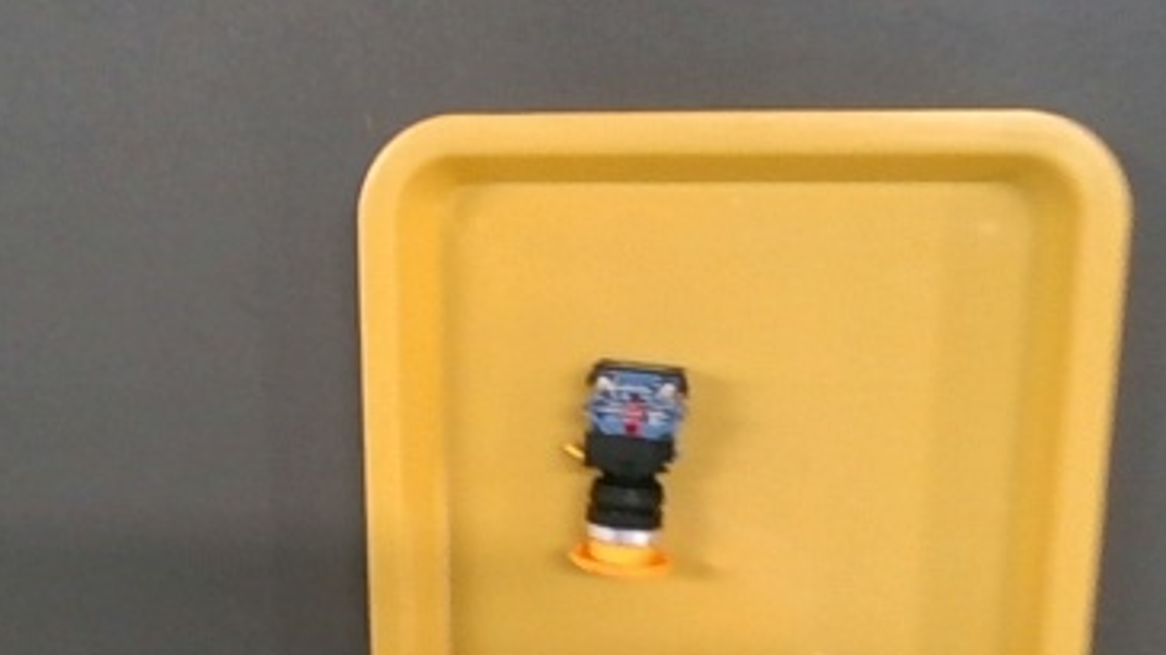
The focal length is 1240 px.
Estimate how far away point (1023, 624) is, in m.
0.460
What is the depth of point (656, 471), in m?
0.451
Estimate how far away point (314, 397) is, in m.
0.505
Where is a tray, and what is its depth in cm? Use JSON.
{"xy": [1007, 282], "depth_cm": 44.1}
